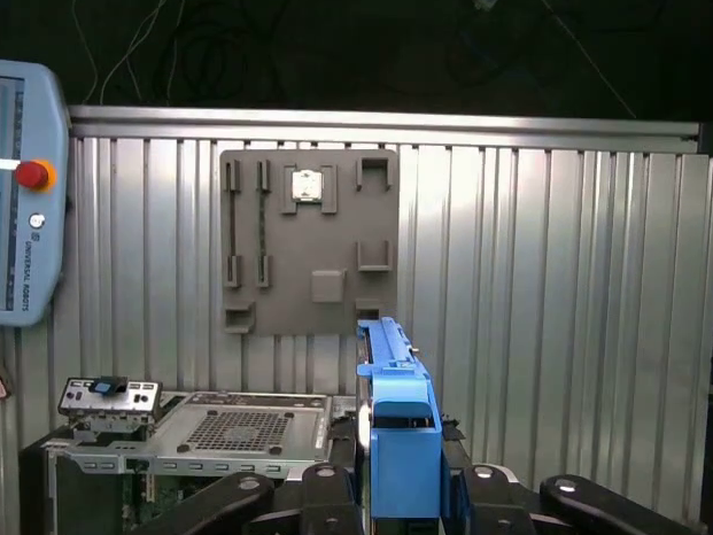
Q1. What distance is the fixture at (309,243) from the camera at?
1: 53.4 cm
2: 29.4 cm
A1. 1

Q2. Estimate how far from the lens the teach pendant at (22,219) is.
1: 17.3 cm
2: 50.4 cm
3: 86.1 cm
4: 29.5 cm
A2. 2

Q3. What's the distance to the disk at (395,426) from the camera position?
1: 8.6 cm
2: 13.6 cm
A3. 2

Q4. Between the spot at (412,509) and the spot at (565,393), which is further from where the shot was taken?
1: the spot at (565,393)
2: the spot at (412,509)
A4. 1

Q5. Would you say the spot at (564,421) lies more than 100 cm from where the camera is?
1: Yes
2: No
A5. 2

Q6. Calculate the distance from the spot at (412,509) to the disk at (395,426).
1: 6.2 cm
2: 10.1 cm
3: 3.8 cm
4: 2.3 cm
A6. 4

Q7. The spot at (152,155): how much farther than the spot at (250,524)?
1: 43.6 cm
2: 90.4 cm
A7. 1

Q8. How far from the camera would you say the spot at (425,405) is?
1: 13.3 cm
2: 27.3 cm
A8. 1

